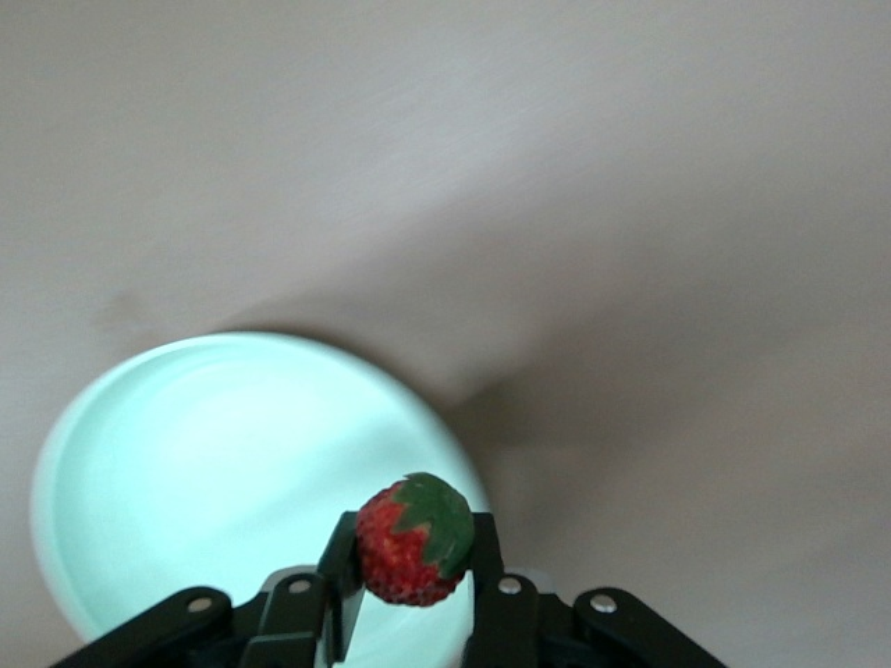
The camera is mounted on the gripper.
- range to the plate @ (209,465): 9.8 inches.
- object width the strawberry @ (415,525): 1.2 inches.
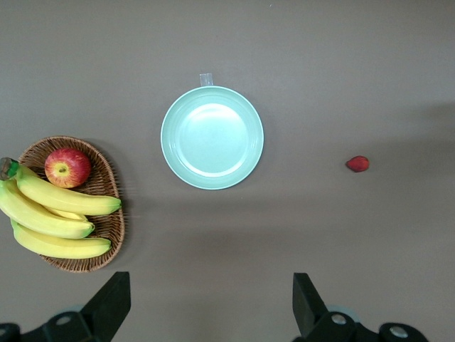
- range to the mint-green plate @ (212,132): 21.5 inches.
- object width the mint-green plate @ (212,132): 7.8 inches.
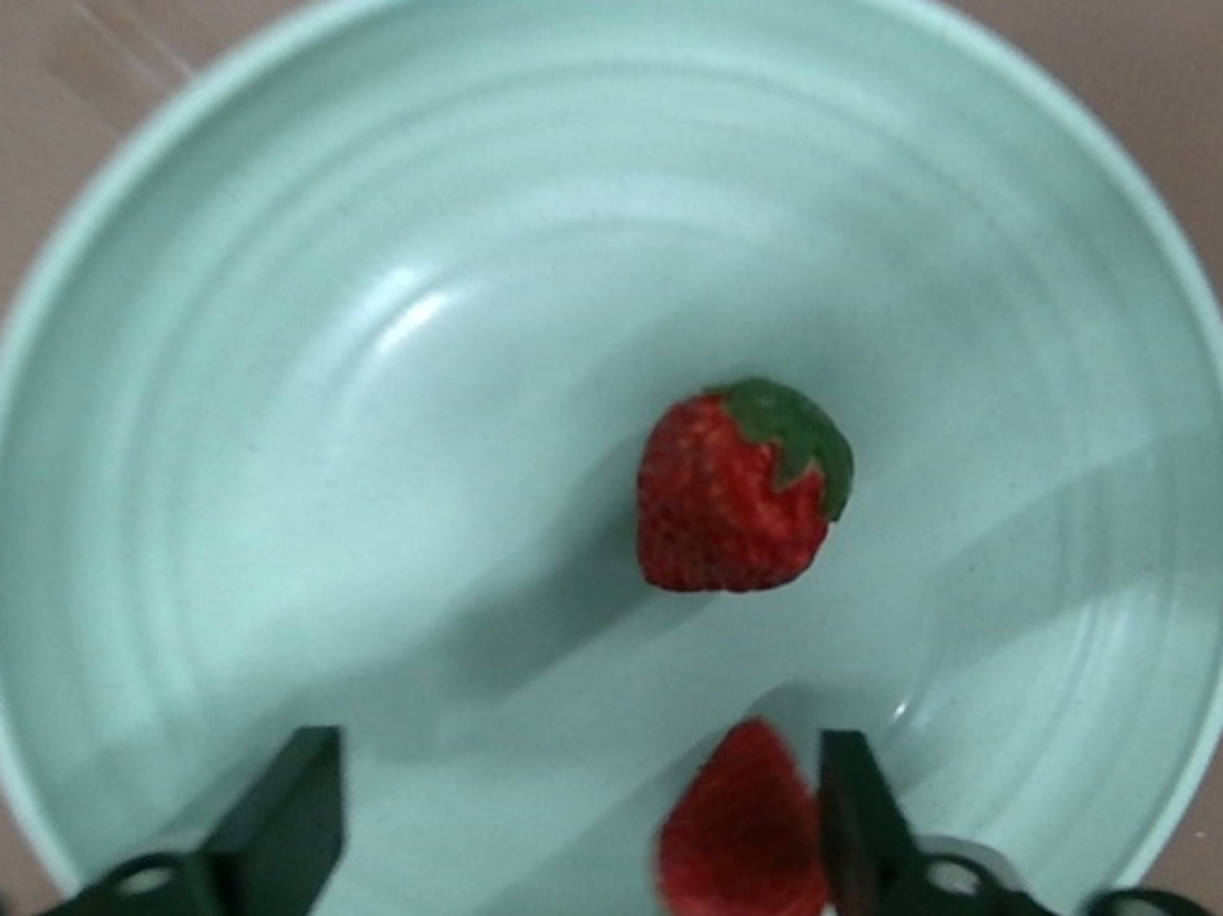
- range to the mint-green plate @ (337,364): 6.0 inches.
